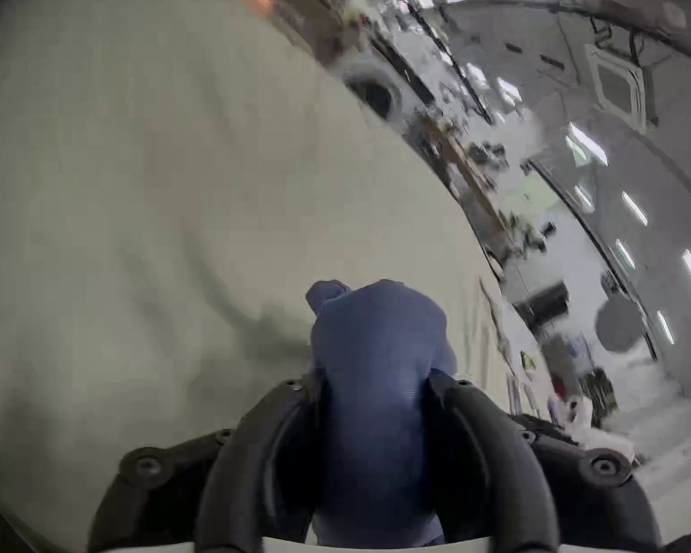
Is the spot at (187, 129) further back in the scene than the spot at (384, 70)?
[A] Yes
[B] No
[B] No
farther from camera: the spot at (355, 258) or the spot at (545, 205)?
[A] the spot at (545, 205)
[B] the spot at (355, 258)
[A] the spot at (545, 205)
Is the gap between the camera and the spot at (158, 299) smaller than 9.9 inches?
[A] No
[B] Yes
[B] Yes
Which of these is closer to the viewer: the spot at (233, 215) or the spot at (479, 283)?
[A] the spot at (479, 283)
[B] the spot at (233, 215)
[B] the spot at (233, 215)
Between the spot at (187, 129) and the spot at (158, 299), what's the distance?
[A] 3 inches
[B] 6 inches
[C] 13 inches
[B] 6 inches
